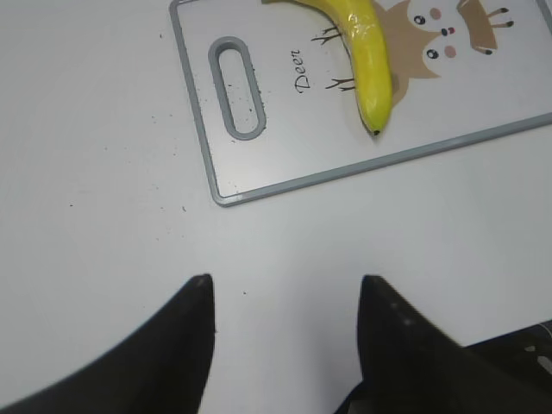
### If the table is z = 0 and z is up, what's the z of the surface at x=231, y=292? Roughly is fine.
Approximately 0cm.

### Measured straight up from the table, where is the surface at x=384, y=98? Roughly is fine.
Approximately 3cm.

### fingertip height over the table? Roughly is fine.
Approximately 26cm.

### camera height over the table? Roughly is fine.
Approximately 39cm.

